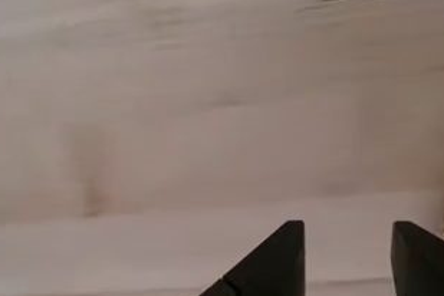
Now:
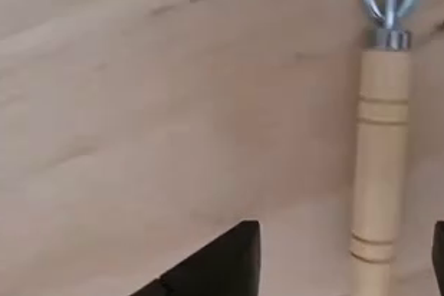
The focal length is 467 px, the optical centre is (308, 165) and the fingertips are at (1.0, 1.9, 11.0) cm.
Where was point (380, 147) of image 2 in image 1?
out of view
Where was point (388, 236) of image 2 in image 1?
out of view
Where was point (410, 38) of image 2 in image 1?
out of view
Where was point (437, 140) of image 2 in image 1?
out of view
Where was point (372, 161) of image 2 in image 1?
out of view
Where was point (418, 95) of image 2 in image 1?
out of view
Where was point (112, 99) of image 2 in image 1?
[268, 65]
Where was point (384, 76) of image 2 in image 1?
out of view
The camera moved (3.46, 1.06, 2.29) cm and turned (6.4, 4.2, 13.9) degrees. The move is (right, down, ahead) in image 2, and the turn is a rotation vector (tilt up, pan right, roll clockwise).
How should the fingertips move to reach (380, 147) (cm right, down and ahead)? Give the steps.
In image 1: out of view, so can't triangulate
Estimated depth ~ 15.9 cm
Right of the camera = (x - centre x) * depth / focal length = (380 - 308) * 15.9 / 467 = 2.5 cm
Down from the camera = (y - centre y) * depth / focal length = (147 - 165) * 15.9 / 467 = -0.6 cm
From the fingertips = (right, down, depth) - fingertips = (2.5, -0.6, 15.9) - (1.0, 1.9, 11.0) = (1.5, -2.5, 4.9) cm
Would the fingertips close on that exact spot? no
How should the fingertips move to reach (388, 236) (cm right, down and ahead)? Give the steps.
In image 1: out of view, so can't triangulate
Estimated depth ~ 16.7 cm
Right of the camera = (x - centre x) * depth / focal length = (388 - 308) * 16.7 / 467 = 2.9 cm
Down from the camera = (y - centre y) * depth / focal length = (236 - 165) * 16.7 / 467 = 2.5 cm
From the fingertips = (right, down, depth) - fingertips = (2.9, 2.5, 16.7) - (1.0, 1.9, 11.0) = (1.9, 0.6, 5.7) cm
Would the fingertips close on that exact spot? no
